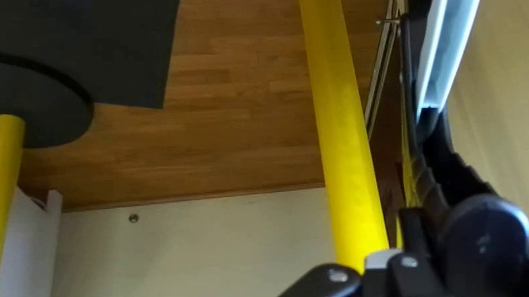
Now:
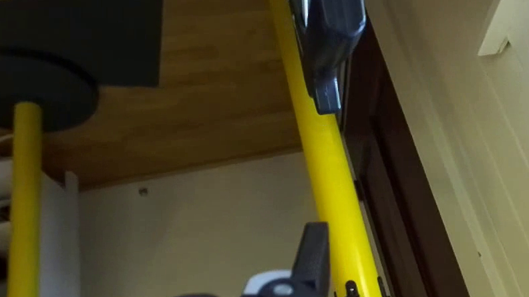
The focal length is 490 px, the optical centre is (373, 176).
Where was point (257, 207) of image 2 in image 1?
[257, 247]
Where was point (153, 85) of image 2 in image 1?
[156, 107]
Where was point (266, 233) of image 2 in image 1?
[264, 278]
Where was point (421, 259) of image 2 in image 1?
out of view
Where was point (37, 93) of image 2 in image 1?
[22, 105]
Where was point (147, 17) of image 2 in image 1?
[159, 28]
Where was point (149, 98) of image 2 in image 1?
[150, 120]
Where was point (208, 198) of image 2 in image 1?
[204, 232]
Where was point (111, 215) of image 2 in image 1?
[94, 243]
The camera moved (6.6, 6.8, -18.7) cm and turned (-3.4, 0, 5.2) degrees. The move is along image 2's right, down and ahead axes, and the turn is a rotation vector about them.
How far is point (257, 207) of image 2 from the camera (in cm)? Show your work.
Match in image 1: (257, 247)
Lens distortion: small
Without the rotation = (257, 247) rotated by (3.4, 0, -5.2) degrees = (263, 228)
Disparity in y = 228 - 207 = 21 px
Pixels from centre = 228 - 176 = 52 px
Depth = (focal length * move down - pixels from centre * move ahead) / disparity = (490 * 6.8 - 52 * (-18.7)) / 21 = (3332 - (-972.4)) / 21 = 4304.4 / 21 = 205.0 cm
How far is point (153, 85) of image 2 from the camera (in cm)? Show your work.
Match in image 1: (156, 107)
Lens distortion: small
Without the rotation = (156, 107) rotated by (3.4, 0, -5.2) degrees = (147, 97)
Disparity in y = 97 - 85 = 12 px
Pixels from centre = 97 - 176 = -79 px
Depth = (focal length * move down - pixels from centre * move ahead) / disparity = (490 * 6.8 - (-79) * (-18.7)) / 12 = (3332 - 1477.3) / 12 = 1854.7 / 12 = 154.6 cm
